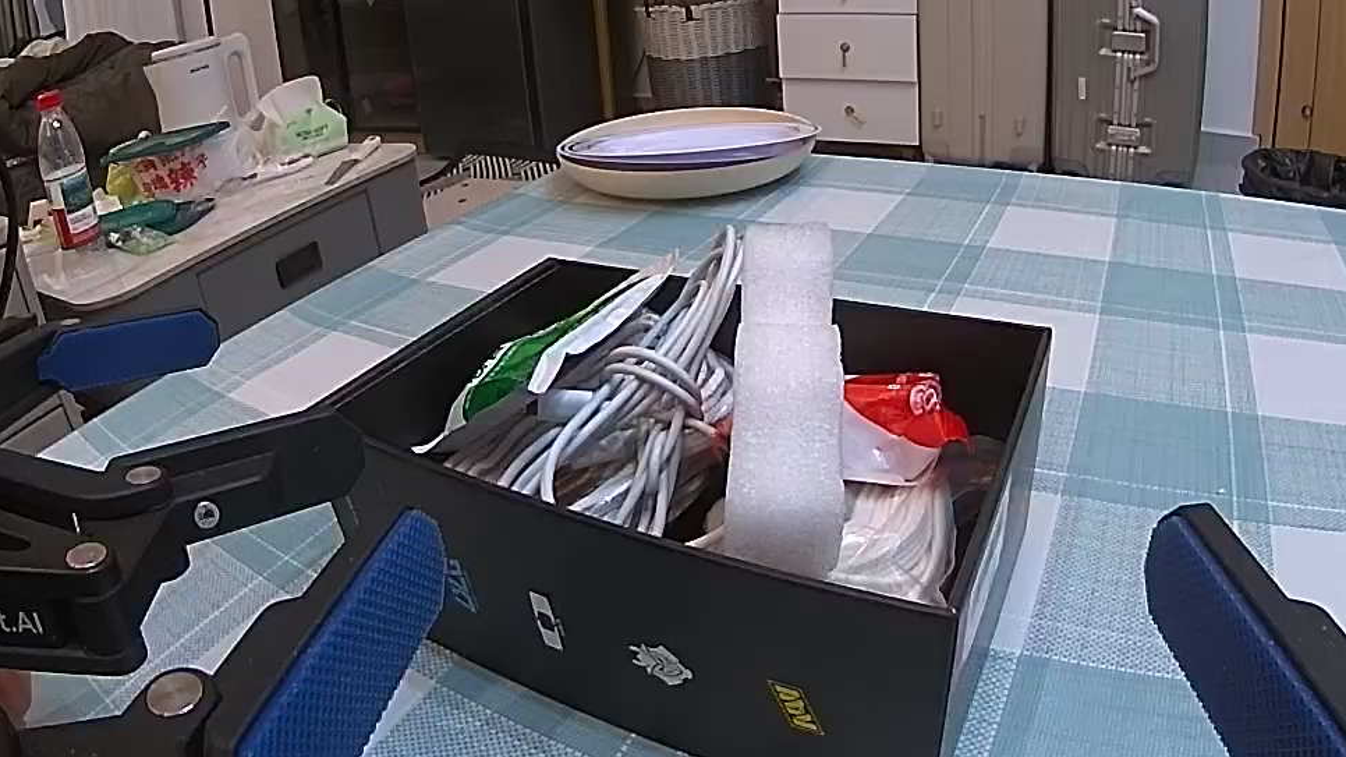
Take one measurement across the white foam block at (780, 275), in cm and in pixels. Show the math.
Actual size ~ 2.2 cm
Endpoints: (741, 275), (832, 275)
Size in pixels = 832 - 741 = 91 px
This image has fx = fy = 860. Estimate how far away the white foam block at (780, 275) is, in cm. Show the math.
Depth = focal length * actual size / size in pixels = 860 * 2.2 / 91 = 20.8 cm
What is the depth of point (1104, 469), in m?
0.29
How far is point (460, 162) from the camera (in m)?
2.46
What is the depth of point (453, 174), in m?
2.40
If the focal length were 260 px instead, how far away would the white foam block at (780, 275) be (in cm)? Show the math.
Depth = focal length * actual size / size in pixels = 260 * 2.2 / 91 = 6.3 cm
